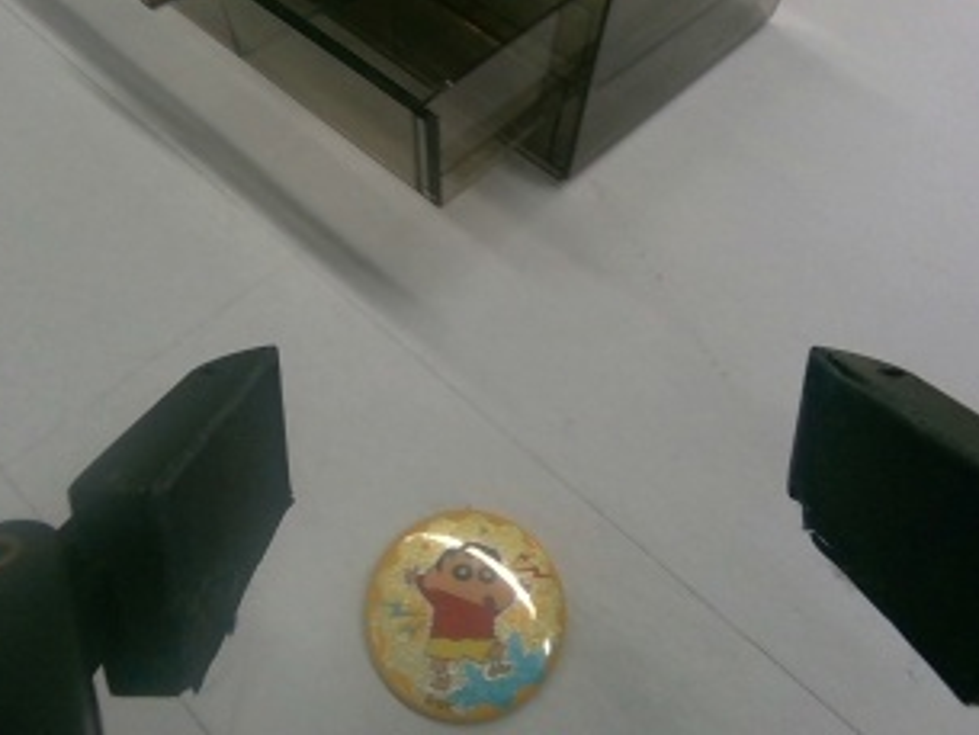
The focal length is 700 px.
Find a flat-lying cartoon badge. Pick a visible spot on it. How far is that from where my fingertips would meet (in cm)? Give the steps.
Where the fingertips would meet: at (532, 389), depth ~ 11.2 cm
Flat-lying cartoon badge: at (467, 592), depth ~ 15.3 cm
Ahead = object depth - fingertip depth = 15.3 - 11.2 = 4.1 cm
Right of the fingertips ~ -1.1 cm
Down from the fingertips ~ 4.7 cm
Total distance = sqrt(ahead**2 + right**2 + down**2) = sqrt(4.1**2 + (-1.1)**2 + 4.7**2) = 6.3 cm
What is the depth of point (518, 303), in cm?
20.1
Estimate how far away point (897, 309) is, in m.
0.210
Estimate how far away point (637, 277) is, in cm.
20.9
